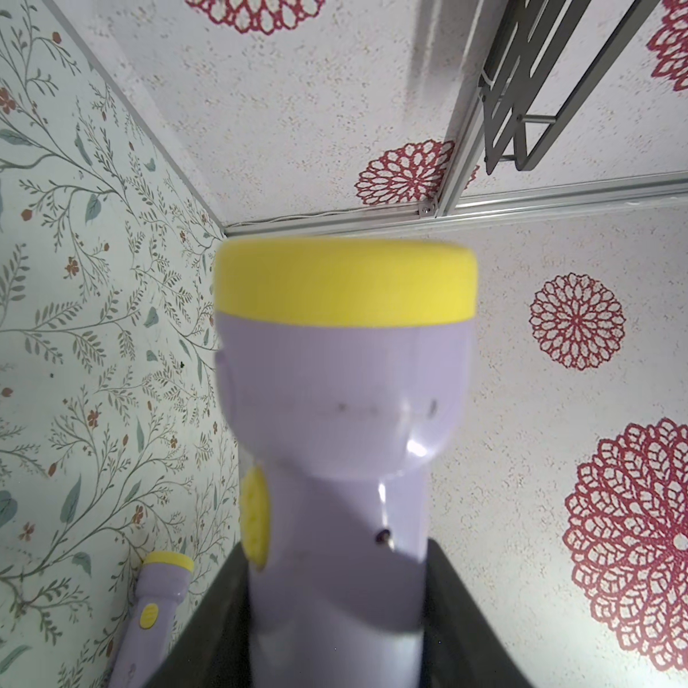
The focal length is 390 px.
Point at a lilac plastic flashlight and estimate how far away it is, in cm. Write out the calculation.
Position in the image: (166, 567)
Endpoints: (130, 616), (171, 628)
Span in pixels = √((171 − 130)² + (628 − 616)²) = 43 px
Real span ≈ 3.4 cm
Distance from the camera = focal length × real span ÷ span in pixels = 390 × 3.4 ÷ 43 = 30.8 cm
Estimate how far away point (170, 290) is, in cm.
44.4
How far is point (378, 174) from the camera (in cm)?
62.7
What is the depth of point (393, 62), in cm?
42.8
